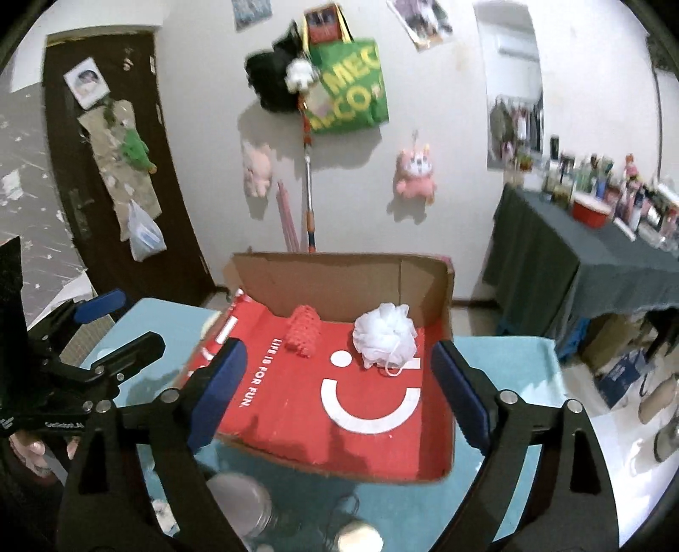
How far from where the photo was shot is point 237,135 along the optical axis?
3.818 ft

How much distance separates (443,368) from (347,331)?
34.6 cm

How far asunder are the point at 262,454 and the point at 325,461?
0.245ft

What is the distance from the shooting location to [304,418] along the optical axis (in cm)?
30.4

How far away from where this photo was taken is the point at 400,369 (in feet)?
1.16

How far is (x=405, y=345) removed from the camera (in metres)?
0.34

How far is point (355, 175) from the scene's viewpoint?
1154 millimetres

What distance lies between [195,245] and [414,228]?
4.650ft

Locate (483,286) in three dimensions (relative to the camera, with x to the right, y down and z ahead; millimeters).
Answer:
(819, 86, 1300)

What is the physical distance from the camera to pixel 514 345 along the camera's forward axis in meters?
0.35

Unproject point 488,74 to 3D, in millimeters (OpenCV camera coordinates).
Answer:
(632, -818, 723)

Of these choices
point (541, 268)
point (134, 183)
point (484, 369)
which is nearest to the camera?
point (484, 369)

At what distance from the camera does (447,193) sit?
3.565ft

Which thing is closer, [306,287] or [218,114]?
[306,287]

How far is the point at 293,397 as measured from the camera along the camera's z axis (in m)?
0.34

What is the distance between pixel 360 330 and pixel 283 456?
0.676 feet

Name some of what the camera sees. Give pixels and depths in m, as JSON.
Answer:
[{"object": "teal-covered table", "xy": [509, 357], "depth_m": 0.332}]

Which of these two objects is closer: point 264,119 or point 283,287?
point 283,287
